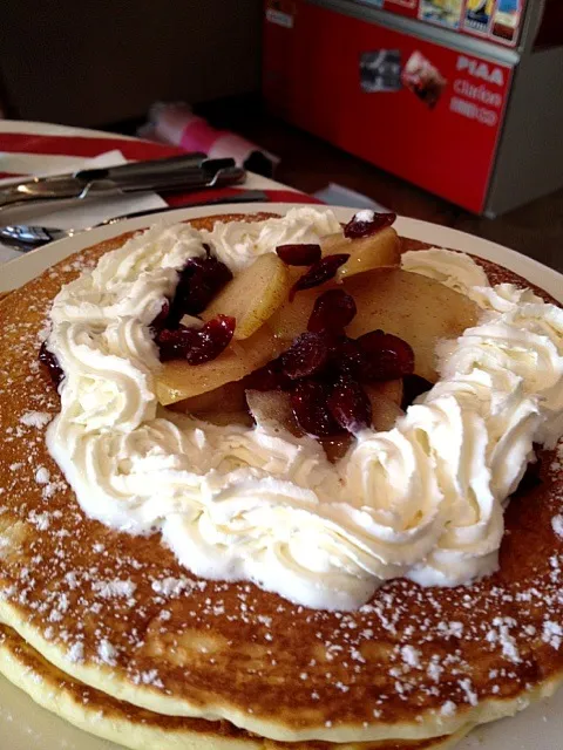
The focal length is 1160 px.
- Quick one: is the caramelized apple slice at 409,312 under 0.07 metres wide? Return JSON.
- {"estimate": true}
- distance camera the dried cranberry at 196,341
Give it in m. Return JSON.
- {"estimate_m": 0.369}
- Give an estimate of the distance between the caramelized apple slice at 409,312 and the dried cranberry at 196,341. Give it in m. Return JSON.
- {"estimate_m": 0.073}
- Figure out the length of the dried cranberry at 196,341. Give it in m. Return JSON.
- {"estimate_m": 0.024}
- Please check if the dried cranberry at 196,341's width goes beyond 0.023 metres. Return JSON.
- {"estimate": false}
